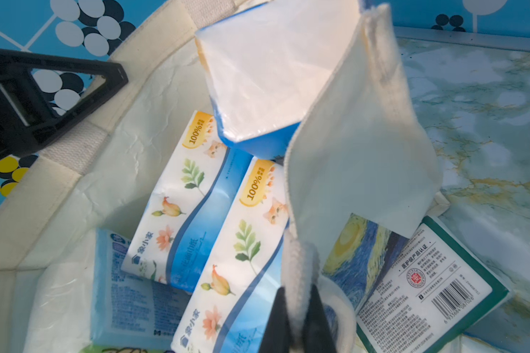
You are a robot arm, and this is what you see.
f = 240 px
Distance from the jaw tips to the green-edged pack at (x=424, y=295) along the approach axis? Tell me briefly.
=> It's 9.6 cm.
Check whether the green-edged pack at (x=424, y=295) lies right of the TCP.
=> yes
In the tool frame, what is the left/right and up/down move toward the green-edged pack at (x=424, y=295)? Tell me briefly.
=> Shift 13.5 cm to the right and 12.7 cm down.
